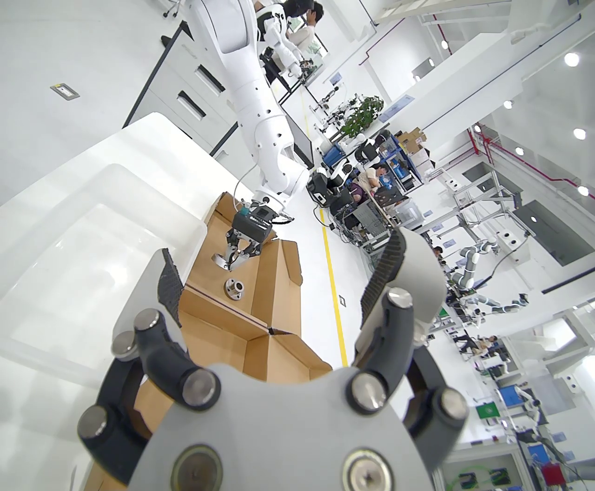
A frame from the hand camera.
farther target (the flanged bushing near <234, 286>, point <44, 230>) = The flanged bushing near <234, 286>
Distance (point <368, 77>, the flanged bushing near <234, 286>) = 25.0 feet
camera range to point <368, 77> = 20.0 feet
